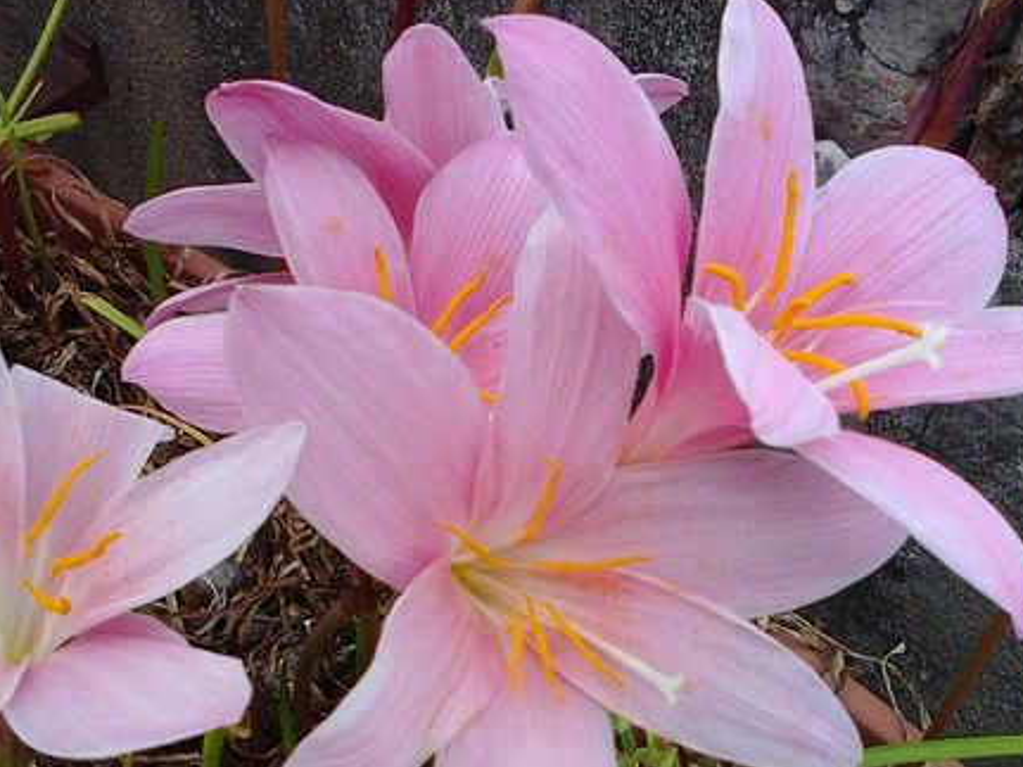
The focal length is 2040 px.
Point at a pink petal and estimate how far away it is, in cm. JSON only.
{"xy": [604, 169], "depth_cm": 21.9}
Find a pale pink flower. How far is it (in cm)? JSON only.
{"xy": [542, 587], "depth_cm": 24.4}
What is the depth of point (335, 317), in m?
0.21
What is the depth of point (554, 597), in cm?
24.3
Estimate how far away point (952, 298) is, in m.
0.25
